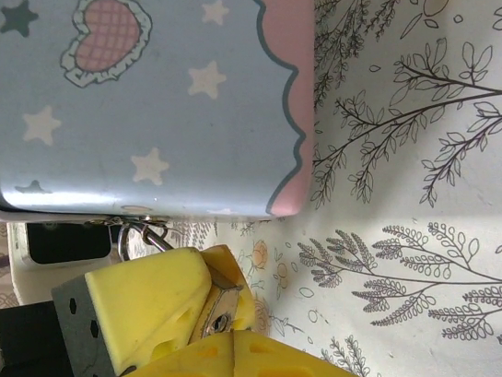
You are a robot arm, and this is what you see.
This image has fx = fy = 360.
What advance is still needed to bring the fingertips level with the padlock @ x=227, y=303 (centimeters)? 2.5 centimeters
